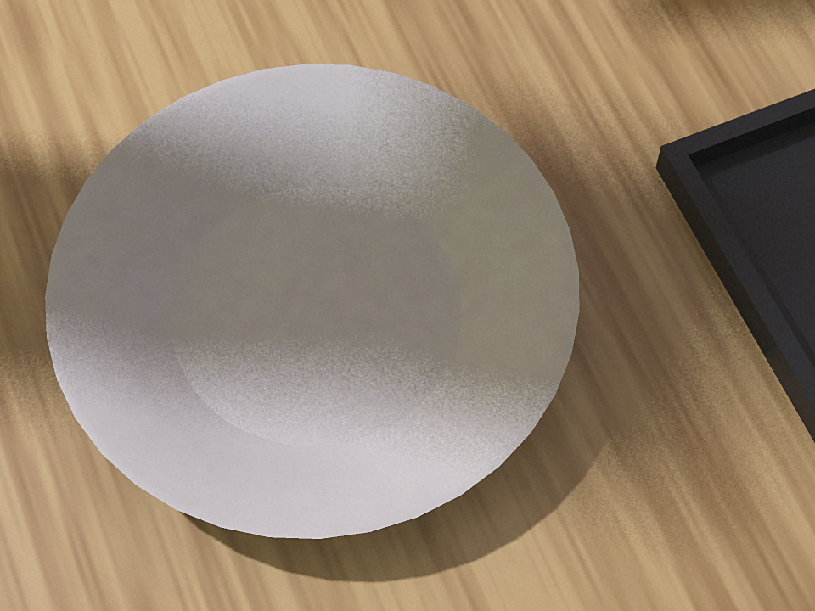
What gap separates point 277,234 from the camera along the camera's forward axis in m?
0.522

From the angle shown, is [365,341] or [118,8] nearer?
[365,341]

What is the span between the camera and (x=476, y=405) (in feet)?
1.594

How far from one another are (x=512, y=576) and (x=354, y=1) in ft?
0.714

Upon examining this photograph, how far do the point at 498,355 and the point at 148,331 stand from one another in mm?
110

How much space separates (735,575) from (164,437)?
0.574 ft

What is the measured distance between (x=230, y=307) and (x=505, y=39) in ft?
0.461

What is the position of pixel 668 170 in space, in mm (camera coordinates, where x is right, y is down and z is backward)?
(86, -44, -527)

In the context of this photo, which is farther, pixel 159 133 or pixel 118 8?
pixel 118 8

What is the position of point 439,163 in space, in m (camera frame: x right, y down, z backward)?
(0.010, -0.047, -0.524)

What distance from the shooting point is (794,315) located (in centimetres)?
50.9

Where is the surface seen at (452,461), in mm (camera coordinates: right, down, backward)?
(13, 46, -472)

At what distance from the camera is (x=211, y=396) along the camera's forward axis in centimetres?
49.7

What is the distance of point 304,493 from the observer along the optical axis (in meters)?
0.471

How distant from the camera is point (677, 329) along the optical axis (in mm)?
510

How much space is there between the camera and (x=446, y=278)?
0.515 m

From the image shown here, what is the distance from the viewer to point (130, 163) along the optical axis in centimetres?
51.6

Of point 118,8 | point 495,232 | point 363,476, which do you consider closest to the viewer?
point 363,476

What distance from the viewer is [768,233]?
0.522m

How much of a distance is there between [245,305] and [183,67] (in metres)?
0.099

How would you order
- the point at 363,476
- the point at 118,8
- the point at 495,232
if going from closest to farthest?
the point at 363,476, the point at 495,232, the point at 118,8

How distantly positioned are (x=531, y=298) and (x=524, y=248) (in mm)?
18
